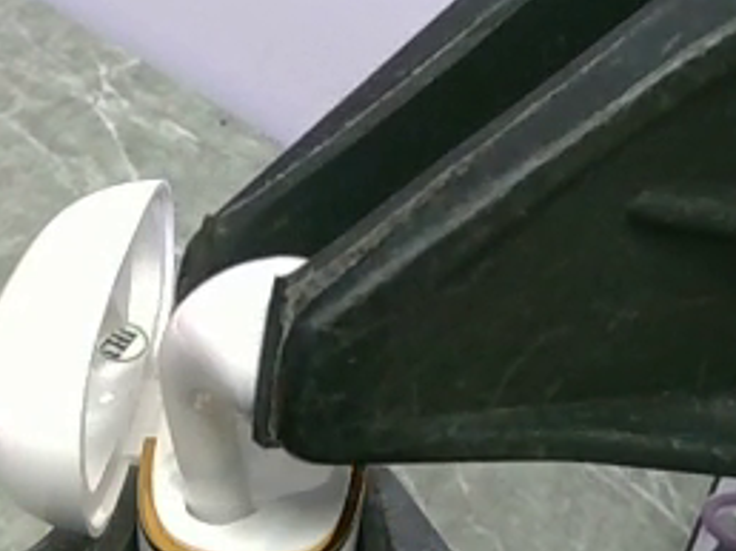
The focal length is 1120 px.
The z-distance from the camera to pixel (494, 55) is 108 millimetres.
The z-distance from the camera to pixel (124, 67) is 805 millimetres.
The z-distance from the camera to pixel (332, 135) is 104 millimetres.
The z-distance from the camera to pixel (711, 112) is 96 millimetres.
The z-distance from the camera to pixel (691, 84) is 92 millimetres.
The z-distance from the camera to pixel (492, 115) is 109 millimetres.
